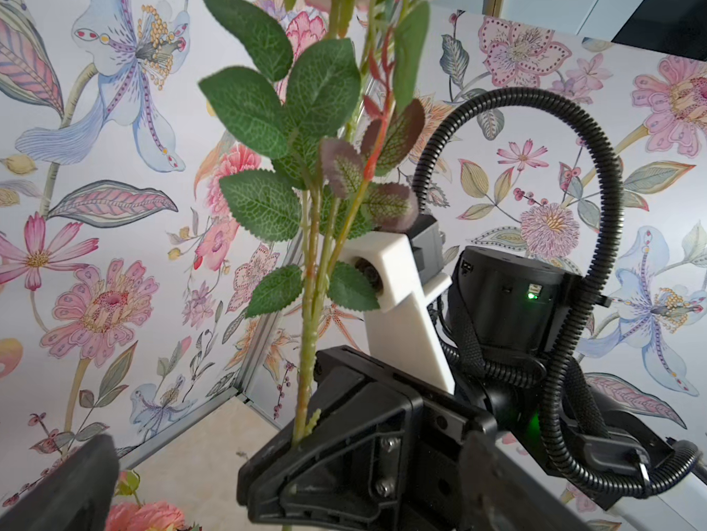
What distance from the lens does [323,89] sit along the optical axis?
0.442 ft

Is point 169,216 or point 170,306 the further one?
point 170,306

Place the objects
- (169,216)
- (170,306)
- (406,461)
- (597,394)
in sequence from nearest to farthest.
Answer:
(406,461)
(597,394)
(169,216)
(170,306)

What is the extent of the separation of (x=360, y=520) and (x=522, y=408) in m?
0.131

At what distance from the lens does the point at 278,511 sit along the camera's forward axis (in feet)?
0.478

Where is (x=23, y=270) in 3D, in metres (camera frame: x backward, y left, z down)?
(-0.279, 0.309, 0.005)

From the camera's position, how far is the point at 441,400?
0.607 ft

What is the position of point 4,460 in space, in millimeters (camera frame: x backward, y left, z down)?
(-342, 398, 211)

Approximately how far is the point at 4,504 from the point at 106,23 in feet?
1.733

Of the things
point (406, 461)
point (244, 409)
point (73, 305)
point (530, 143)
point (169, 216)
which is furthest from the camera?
point (244, 409)

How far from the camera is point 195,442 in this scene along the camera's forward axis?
0.651 meters

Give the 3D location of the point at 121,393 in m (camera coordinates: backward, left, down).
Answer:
(-0.483, 0.352, 0.183)

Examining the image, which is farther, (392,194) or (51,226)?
(51,226)

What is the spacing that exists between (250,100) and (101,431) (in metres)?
0.575

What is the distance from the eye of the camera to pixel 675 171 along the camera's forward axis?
0.697m

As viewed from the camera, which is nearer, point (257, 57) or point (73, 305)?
point (257, 57)

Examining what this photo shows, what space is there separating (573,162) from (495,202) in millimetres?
140

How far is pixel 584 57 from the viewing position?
71.7cm

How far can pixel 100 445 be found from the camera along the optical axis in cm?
7.9

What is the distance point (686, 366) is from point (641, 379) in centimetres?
6.3

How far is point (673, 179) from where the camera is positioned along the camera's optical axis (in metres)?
0.698

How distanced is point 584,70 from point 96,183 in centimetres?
82.2

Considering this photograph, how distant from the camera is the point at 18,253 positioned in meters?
0.269
